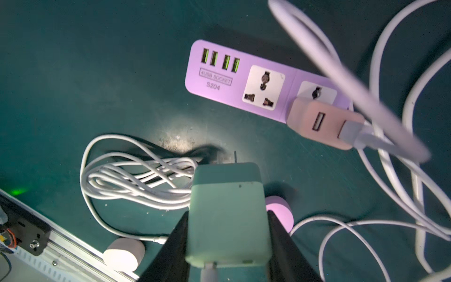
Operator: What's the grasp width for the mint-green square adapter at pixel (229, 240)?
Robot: That'd be about 3.9 centimeters.
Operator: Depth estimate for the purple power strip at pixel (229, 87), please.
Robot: 16.2 centimeters, roughly.
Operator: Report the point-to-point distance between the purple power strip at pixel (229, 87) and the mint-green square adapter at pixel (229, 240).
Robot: approx 12.5 centimeters
